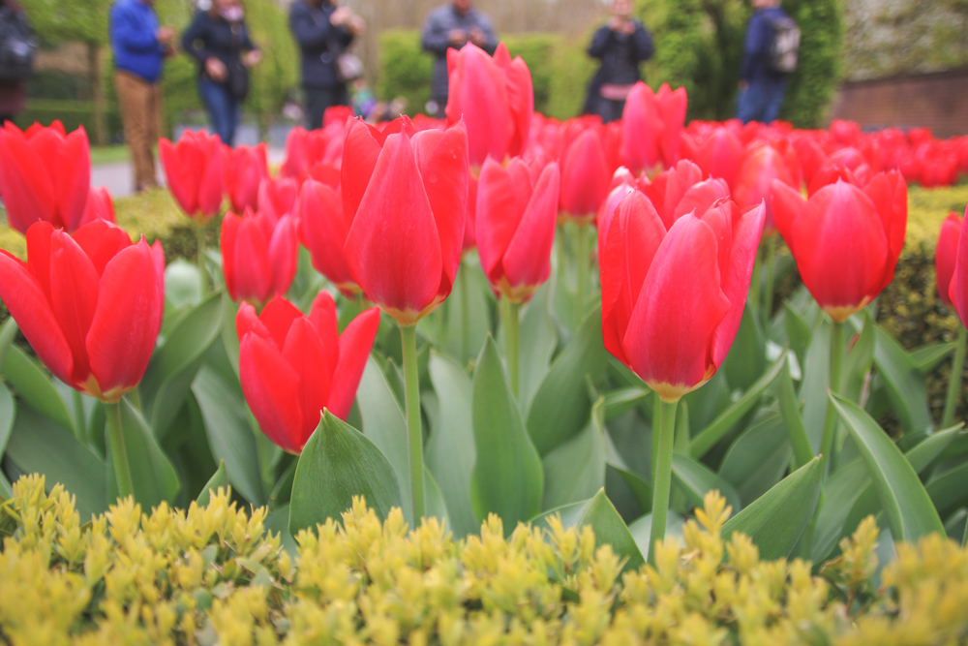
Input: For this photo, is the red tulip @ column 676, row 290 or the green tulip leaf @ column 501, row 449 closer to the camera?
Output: the red tulip
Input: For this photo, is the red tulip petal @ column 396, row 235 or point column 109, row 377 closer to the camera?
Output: the red tulip petal @ column 396, row 235
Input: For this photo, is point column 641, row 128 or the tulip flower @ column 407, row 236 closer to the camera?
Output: the tulip flower @ column 407, row 236
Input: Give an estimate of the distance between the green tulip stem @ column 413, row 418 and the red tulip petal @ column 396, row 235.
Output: ~3.2 inches
